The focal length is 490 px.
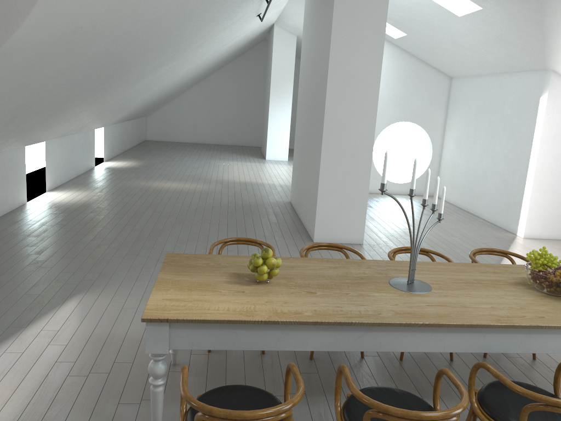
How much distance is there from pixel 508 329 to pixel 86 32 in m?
3.82

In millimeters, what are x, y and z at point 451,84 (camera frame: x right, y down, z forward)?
(3699, -2409, 10526)

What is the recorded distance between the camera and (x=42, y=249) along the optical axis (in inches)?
223

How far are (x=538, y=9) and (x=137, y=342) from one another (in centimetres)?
565

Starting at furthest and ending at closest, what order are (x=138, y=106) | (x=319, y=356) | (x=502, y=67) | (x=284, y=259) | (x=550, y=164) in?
(x=138, y=106)
(x=502, y=67)
(x=550, y=164)
(x=319, y=356)
(x=284, y=259)

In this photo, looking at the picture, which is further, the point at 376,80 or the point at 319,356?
the point at 376,80

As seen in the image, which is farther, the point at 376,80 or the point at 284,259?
the point at 376,80

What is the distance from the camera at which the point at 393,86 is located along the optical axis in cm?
1041

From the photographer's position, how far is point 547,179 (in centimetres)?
759

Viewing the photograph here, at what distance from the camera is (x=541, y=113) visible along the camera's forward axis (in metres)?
7.45

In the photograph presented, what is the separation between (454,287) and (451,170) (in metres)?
7.76

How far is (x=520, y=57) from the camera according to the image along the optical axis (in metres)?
7.42

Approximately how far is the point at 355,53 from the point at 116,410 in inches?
195

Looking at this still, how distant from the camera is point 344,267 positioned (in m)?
3.33

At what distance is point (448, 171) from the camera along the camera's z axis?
34.3ft

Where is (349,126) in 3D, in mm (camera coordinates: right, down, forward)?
(918, -921, 6436)

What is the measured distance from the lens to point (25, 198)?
7.73m

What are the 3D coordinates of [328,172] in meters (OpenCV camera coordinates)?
(0.64, -0.32, 6.53)

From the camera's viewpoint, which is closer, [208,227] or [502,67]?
[208,227]

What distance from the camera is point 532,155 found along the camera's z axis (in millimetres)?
7605

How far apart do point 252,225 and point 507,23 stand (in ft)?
14.8

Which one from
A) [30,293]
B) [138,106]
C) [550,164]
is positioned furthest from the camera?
[138,106]

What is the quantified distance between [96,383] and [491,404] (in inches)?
93.6
